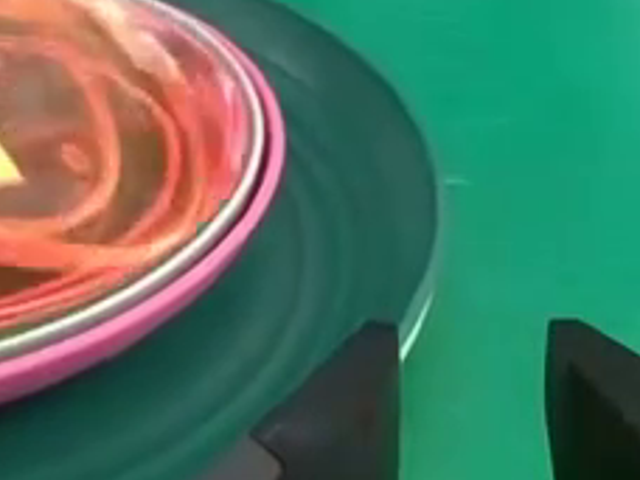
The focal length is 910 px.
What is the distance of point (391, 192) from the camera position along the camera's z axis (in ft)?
0.819

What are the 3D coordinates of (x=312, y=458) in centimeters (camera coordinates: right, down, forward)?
(0.0, 1.7, 7.0)

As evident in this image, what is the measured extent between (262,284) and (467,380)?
0.202ft

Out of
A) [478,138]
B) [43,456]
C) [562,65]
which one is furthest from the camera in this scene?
[562,65]

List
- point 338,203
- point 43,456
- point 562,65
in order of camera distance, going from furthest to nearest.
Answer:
point 562,65, point 338,203, point 43,456

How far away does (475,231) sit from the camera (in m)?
0.295

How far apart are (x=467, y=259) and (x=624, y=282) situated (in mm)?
51

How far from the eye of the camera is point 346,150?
262mm

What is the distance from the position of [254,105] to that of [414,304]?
68 mm

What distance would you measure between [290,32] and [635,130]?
15.3 centimetres

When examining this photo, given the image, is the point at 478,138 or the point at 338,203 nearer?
the point at 338,203

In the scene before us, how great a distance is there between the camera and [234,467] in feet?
0.229

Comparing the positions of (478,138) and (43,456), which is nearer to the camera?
(43,456)

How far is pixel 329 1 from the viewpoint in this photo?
1.314 ft

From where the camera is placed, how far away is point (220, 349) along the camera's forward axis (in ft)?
0.736

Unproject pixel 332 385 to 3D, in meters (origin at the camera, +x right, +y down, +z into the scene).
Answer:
(0.001, 0.013, 0.085)

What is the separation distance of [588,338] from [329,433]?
37mm

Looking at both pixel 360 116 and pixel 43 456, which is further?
pixel 360 116

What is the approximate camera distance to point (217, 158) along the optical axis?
0.229 meters

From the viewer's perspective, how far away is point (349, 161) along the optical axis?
260 millimetres

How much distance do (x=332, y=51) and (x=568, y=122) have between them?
0.119 metres

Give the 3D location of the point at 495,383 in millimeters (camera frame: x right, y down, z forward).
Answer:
(48, 39, 248)

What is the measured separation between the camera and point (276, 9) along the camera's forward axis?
0.971 feet
